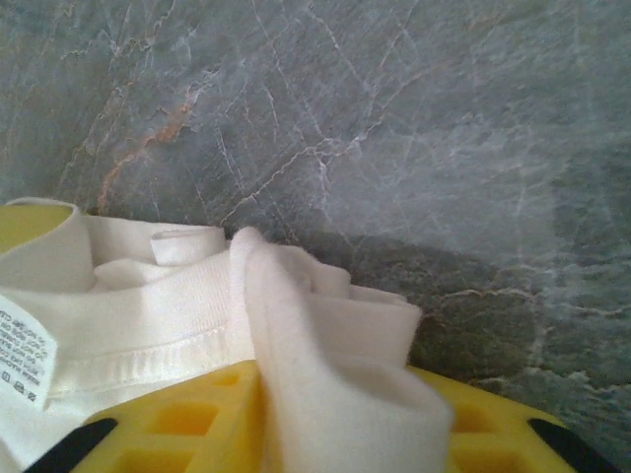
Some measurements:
Which is farther from the spot the photo was taken from, the care label near (22, 353) or the shirt near (335, 326)?
The care label
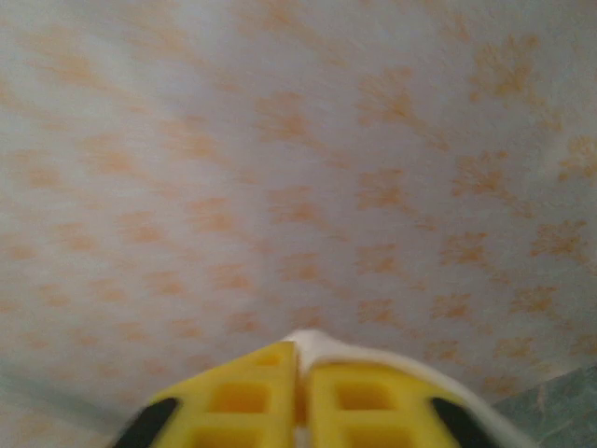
Which is farther from the spot the photo was taken from, the spot at pixel (211, 286) or the backdrop near (280, 168)?
The spot at pixel (211, 286)
